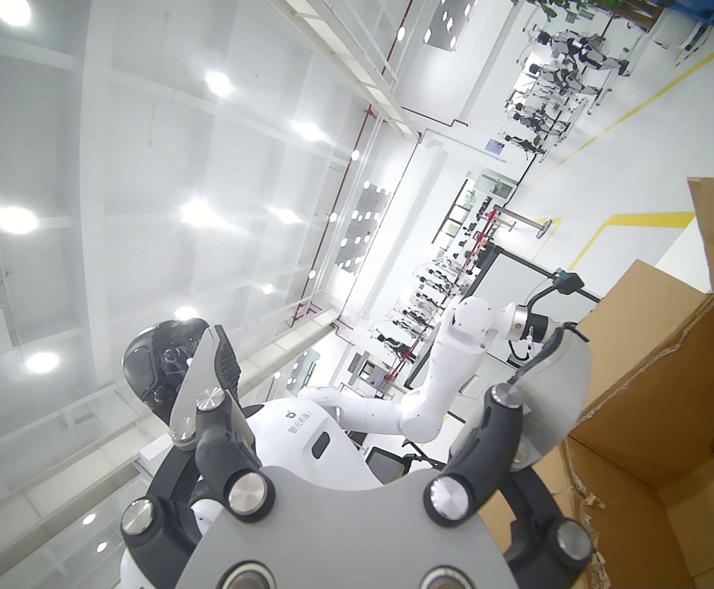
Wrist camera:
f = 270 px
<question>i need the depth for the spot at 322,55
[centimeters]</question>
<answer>361.6cm.</answer>
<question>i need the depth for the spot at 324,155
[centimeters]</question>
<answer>447.4cm.</answer>
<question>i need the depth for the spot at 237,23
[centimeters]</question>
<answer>264.4cm.</answer>
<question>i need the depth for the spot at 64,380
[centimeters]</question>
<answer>279.7cm.</answer>
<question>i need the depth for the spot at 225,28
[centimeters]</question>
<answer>258.4cm.</answer>
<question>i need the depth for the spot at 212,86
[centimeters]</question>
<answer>277.2cm.</answer>
